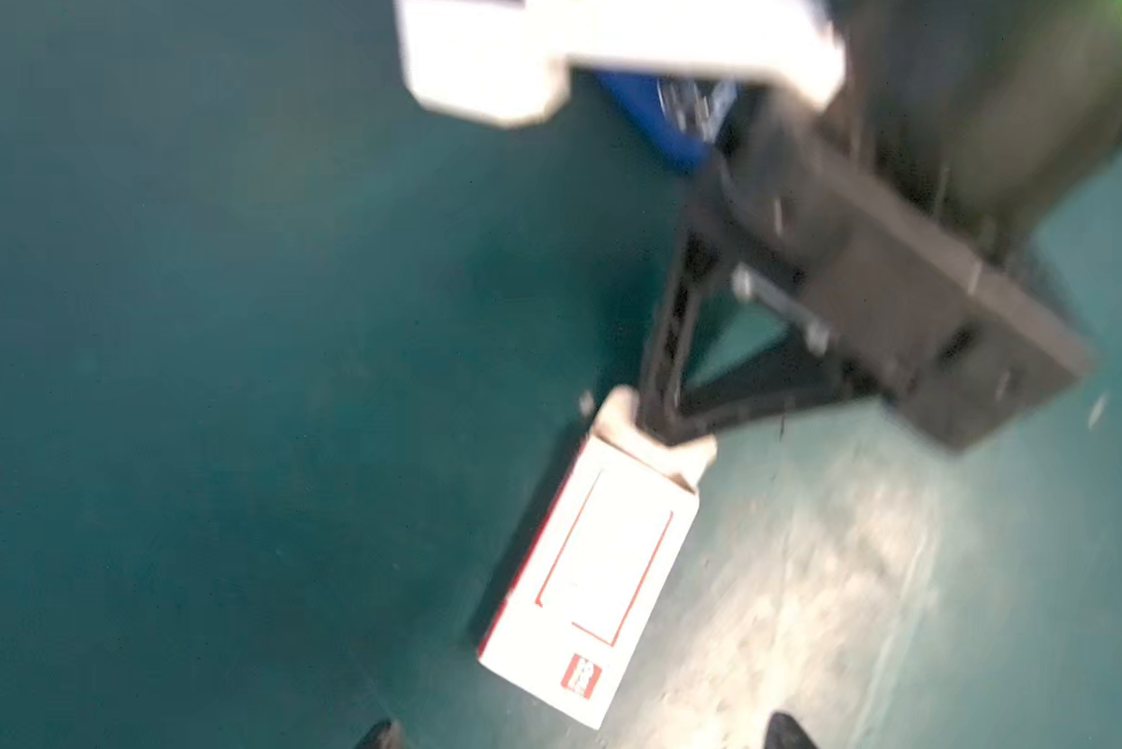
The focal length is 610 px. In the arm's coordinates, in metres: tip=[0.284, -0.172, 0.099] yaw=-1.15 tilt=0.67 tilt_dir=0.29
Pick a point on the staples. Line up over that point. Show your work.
Staples: pixel (594, 578)
Going straight down, the gripper lands at: (546, 627)
Offset right in the picture ≈ 0.014 m
Offset up in the picture ≈ 0.012 m
Picture right, in the arm's axes = (cos(yaw), sin(yaw)) = (cos(-1.15), sin(-1.15)) = (0.408, -0.913)
Picture up, in the arm's axes = (-sin(yaw), cos(yaw)) = (0.913, 0.408)
Move = offset right × picture right + offset up × picture up = 0.014 × (0.408, -0.913) + 0.012 × (0.913, 0.408) = (0.017, -0.008) m
Target = tip + move = (0.284, -0.172) + (0.017, -0.008) = (0.301, -0.180) m
Length of the move = √(0.017² + (-0.008)²) = 0.019 m
Lined up to begin with (within 0.02 m)? 0.019 < 0.02, so yes
